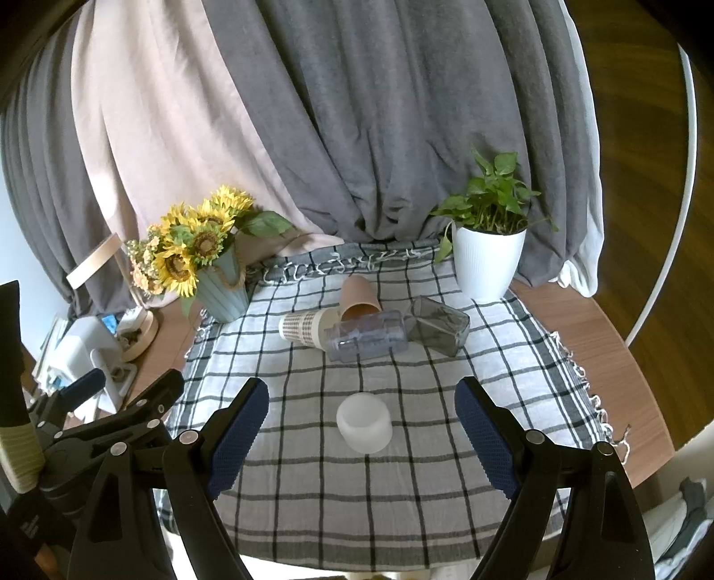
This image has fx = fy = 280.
The point at 359,110 is at a depth of 17.0 inches.
The point at 516,117 is at a depth of 13.4 inches.
The point at 371,240 is at a depth of 25.2 inches.
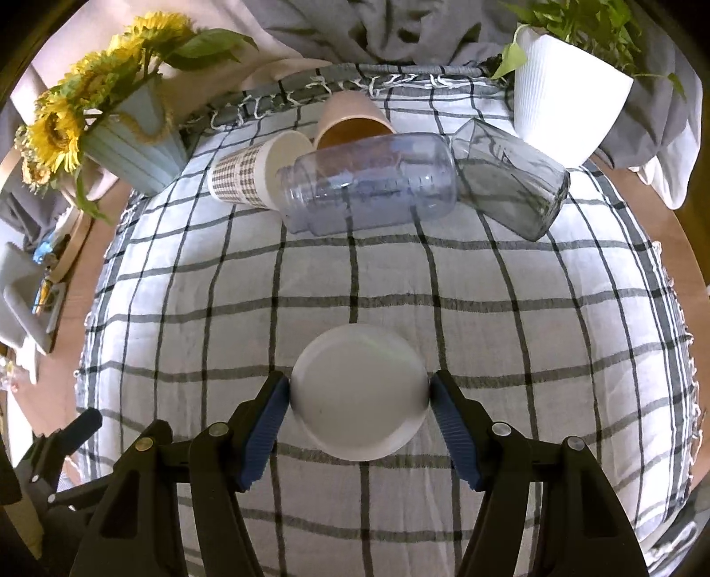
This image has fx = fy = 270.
The point at 193,357 is at a depth of 7.5 inches.
The point at 397,165 is at a depth of 6.3 inches.
The point at 379,251 is at a depth of 8.0 inches.
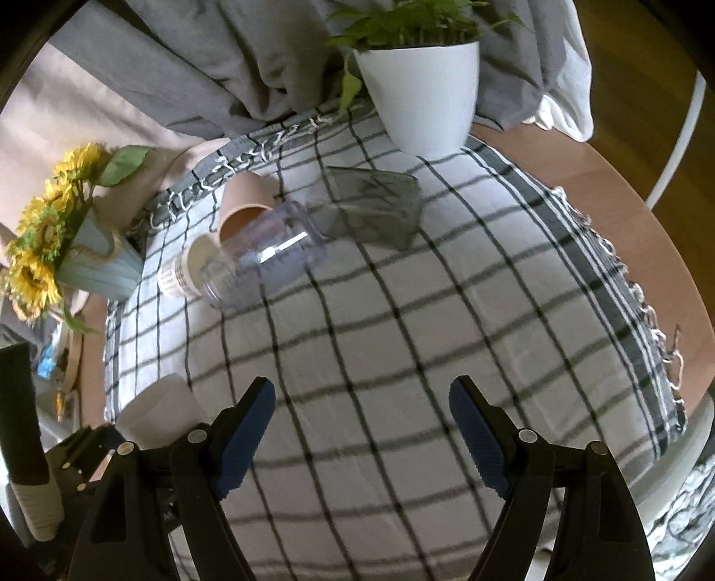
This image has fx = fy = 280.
The point at 553,241 is at a depth of 8.6 inches.
The point at 396,180 is at a depth of 8.6 inches.
The point at 475,431 is at a depth of 3.3 inches.
